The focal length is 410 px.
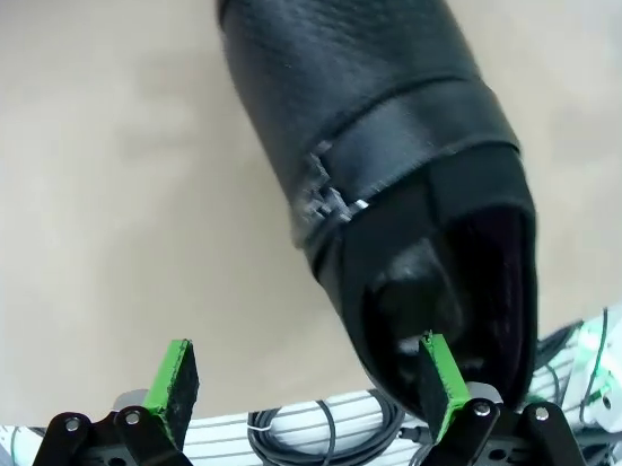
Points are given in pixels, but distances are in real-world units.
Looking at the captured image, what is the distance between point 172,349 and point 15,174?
5.49 inches

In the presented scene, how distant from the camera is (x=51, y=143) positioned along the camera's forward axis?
0.171 meters

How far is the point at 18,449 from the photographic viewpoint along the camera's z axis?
0.424 m

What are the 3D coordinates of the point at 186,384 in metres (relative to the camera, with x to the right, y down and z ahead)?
(-0.040, 0.049, 0.122)

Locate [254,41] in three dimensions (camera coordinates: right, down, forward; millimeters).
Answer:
(-19, -67, 130)

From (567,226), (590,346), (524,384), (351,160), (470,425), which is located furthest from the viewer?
(590,346)

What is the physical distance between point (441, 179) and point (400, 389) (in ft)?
0.283

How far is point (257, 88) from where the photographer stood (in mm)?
136

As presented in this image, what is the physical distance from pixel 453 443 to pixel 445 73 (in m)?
0.099

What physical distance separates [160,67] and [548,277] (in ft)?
0.821

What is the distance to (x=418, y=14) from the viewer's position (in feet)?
0.370

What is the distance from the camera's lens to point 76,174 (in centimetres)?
17.9

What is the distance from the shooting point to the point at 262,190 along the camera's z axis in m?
0.192

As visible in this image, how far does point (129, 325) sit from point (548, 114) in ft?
0.861

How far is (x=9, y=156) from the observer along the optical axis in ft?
0.557

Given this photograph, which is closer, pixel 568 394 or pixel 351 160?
pixel 351 160

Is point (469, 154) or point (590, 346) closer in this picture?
point (469, 154)

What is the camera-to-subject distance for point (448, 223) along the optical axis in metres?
0.101

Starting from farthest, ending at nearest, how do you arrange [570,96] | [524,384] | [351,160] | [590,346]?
[590,346]
[570,96]
[524,384]
[351,160]

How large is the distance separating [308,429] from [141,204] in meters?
0.361

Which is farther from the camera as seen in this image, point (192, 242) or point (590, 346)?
point (590, 346)

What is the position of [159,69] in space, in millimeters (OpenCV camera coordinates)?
(-68, -75, 166)

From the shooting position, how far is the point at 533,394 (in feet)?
1.564
